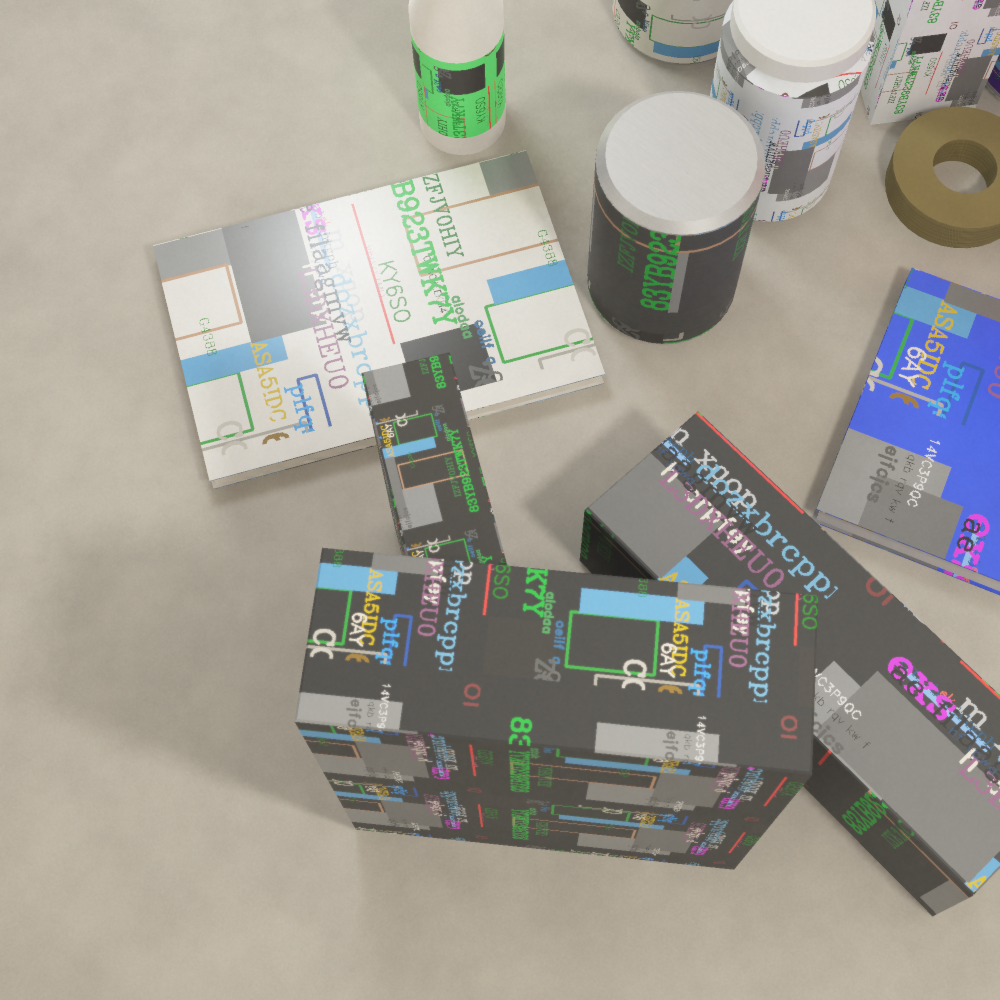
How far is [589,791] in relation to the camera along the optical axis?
0.555m

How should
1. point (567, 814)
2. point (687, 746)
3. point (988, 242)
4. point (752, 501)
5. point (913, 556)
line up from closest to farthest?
point (687, 746) < point (567, 814) < point (752, 501) < point (913, 556) < point (988, 242)

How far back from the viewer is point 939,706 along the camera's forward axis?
2.083ft

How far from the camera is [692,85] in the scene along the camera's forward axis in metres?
0.828

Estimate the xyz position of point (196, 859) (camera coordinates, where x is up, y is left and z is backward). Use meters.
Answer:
(-0.156, 0.132, -0.683)

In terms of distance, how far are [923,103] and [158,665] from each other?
0.474 metres

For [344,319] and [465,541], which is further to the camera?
[344,319]

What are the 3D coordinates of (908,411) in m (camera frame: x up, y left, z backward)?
(0.042, -0.192, -0.740)

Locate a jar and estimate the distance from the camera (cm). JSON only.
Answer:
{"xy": [795, 88], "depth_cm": 69.3}

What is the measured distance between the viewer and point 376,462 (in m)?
0.751

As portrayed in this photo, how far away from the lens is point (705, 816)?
1.884ft

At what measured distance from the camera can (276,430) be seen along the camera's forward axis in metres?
0.746

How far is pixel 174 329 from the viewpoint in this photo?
76.6 centimetres

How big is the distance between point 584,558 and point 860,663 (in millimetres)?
140

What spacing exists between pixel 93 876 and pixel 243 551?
6.28 inches

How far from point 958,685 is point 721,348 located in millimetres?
215

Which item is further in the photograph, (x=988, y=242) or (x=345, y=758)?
(x=988, y=242)

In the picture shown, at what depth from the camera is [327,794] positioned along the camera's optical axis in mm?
692
